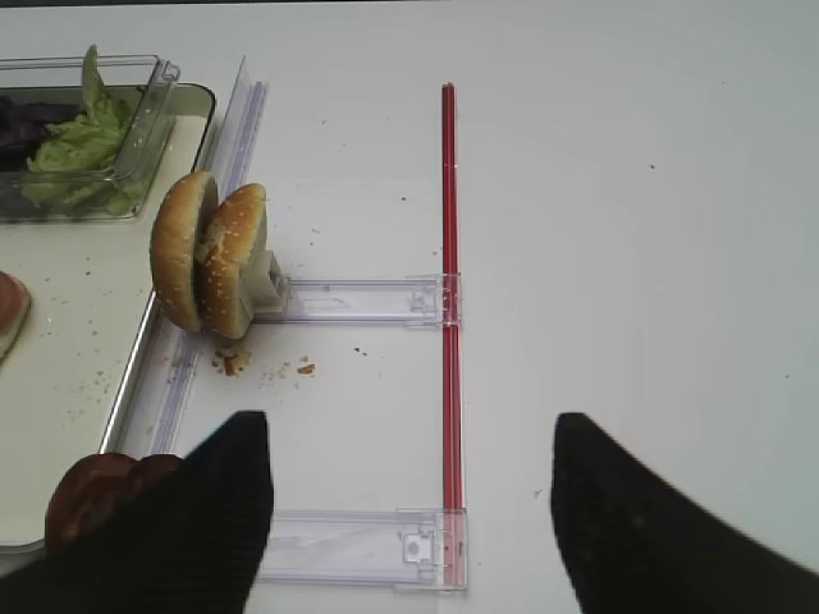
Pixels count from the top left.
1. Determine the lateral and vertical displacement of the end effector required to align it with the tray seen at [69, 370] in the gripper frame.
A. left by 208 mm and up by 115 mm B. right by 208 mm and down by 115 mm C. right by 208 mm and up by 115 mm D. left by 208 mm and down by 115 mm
D
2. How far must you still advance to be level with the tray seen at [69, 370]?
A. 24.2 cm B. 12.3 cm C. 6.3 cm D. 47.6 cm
A
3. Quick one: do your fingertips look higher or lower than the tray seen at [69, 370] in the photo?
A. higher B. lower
B
